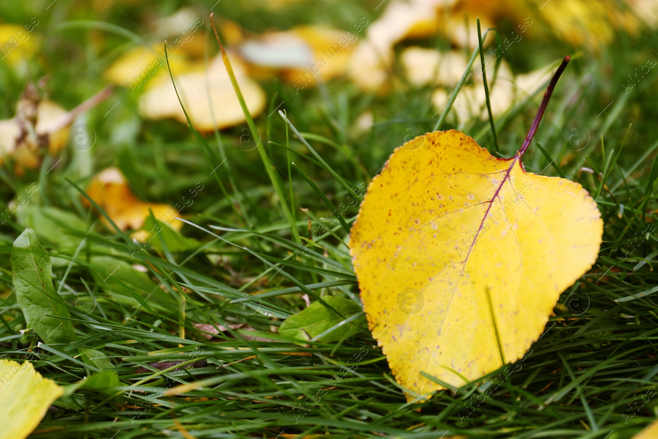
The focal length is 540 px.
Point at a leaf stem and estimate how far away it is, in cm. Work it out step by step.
Position in the image: (544, 105)
Edges: (519, 156), (566, 55)
Size in pixels = √((566 − 519)² + (156 − 55)²) = 111 px
True size ≈ 2.7 cm
Distance from the camera = focal length × true size ÷ size in pixels = 540 × 2.7 ÷ 111 = 13.1 cm
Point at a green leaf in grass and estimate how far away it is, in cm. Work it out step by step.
Position in the image: (39, 291)
Edges: (19, 236), (59, 343)
Size in pixels = √((59 − 19)² + (343 − 236)²) = 114 px
True size ≈ 2.8 cm
Distance from the camera = focal length × true size ÷ size in pixels = 540 × 2.8 ÷ 114 = 13.3 cm
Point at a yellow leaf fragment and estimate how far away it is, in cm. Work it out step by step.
Position in the image: (466, 256)
Edges: (389, 363), (527, 174)
Size in pixels = √((527 − 389)² + (363 − 174)²) = 234 px
True size ≈ 5.1 cm
Distance from the camera = focal length × true size ÷ size in pixels = 540 × 5.1 ÷ 234 = 11.8 cm
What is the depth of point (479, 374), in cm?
11.4
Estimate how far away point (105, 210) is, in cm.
18.7
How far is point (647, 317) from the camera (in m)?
0.130
